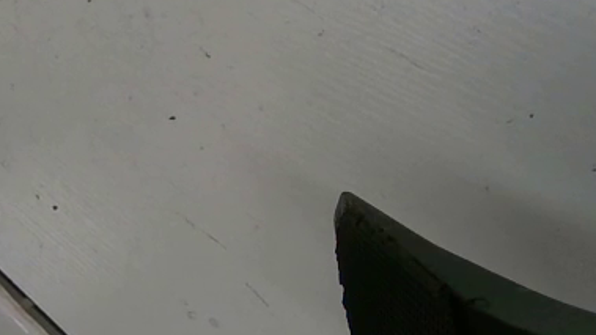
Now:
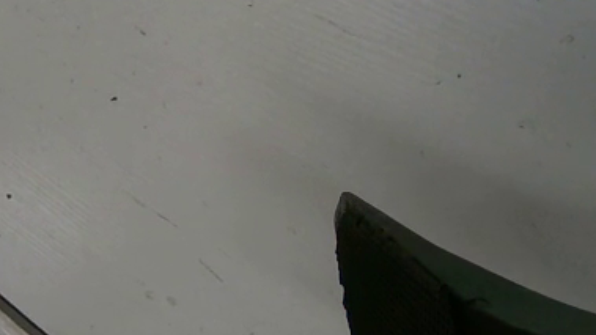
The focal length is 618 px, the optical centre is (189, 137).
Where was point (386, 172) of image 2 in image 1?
[448, 206]
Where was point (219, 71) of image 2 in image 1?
[282, 97]
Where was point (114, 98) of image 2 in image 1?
[172, 117]
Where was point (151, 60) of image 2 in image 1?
[214, 82]
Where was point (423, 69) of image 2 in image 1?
[494, 107]
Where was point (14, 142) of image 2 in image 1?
[66, 154]
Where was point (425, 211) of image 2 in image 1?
[486, 248]
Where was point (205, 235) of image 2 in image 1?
[254, 258]
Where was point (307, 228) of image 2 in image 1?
hidden
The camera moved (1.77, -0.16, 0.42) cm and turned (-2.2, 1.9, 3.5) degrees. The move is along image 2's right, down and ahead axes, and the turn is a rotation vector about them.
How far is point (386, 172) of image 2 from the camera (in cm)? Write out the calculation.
Same point in image 1: (448, 206)
Lens distortion: small
Corrected for the turn = (448, 206) rotated by (2.2, -1.9, -3.5) degrees = (426, 166)
Disparity in x = 426 - 386 = 40 px
Pixels from centre = 426 - 189 = 237 px
Depth = (focal length × move right - pixels from centre × move ahead) / disparity = (618 × 1.77 - 237 × 0.42) / 40 = (1093.86 - 99.54) / 40 = 994.32 / 40 = 24.9 cm
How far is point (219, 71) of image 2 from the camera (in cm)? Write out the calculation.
Same point in image 1: (282, 97)
Lens distortion: small
Corrected for the turn = (282, 97) rotated by (2.2, -1.9, -3.5) degrees = (258, 68)
Disparity in x = 258 - 219 = 39 px
Pixels from centre = 258 - 189 = 69 px
Depth = (focal length × move right - pixels from centre × move ahead) / disparity = (618 × 1.77 - 69 × 0.42) / 39 = (1093.86 - 28.98) / 39 = 1064.88 / 39 = 27.3 cm
